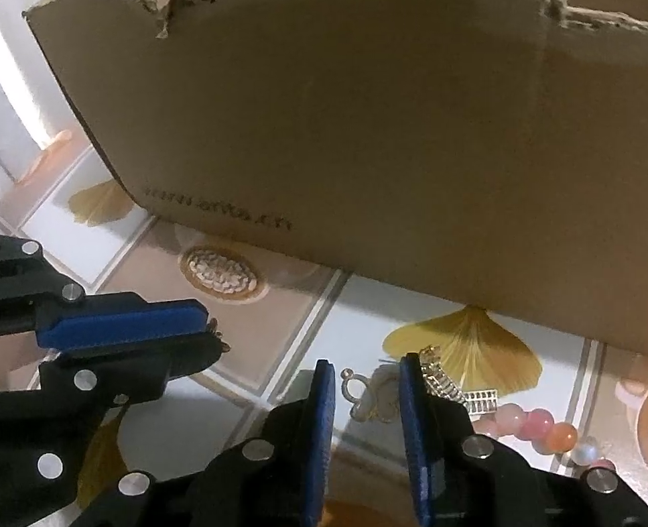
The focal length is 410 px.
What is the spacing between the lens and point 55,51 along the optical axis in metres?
0.098

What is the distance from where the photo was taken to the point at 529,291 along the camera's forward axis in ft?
0.354

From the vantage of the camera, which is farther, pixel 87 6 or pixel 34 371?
pixel 34 371

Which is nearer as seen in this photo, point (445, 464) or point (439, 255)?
point (445, 464)

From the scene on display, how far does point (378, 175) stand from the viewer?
93 mm

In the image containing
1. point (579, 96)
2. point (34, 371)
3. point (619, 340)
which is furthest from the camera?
point (34, 371)

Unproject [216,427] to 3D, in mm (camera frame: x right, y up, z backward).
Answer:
(-34, -50, -117)

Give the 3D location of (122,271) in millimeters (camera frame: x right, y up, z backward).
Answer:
(-84, -3, -158)

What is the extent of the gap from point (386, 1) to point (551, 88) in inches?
1.23

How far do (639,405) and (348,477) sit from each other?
3.72 inches

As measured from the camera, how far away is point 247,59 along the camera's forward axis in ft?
0.255

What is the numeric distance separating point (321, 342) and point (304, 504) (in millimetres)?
65

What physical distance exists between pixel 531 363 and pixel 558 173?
6.7 cm

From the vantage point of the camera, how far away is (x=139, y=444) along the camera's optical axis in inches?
4.56

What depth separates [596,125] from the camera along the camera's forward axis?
2.31 inches

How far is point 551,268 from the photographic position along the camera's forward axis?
96 mm

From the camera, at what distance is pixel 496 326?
12.2cm
